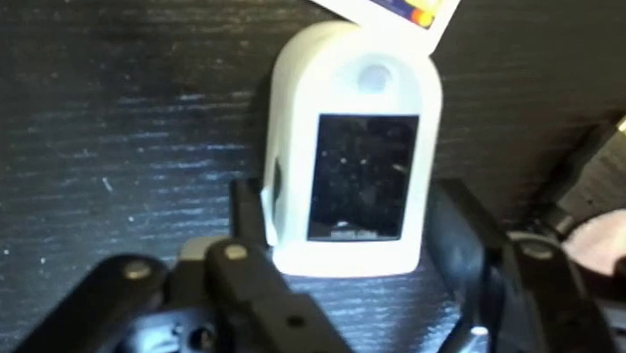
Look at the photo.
Prompt: What depth would a depth sensor at the camera report for the point at x=582, y=220 (mm)? Roughly is fine. Leave out the unit.
Response: 201

Prompt: What depth would a depth sensor at the camera report for the point at x=166, y=61 (mm)? Roughly is fine. Leave out the unit.
Response: 166

Prompt: What depth would a depth sensor at the camera report for the point at x=503, y=35 (mm)? Roughly is fine. Leave out the unit.
Response: 188

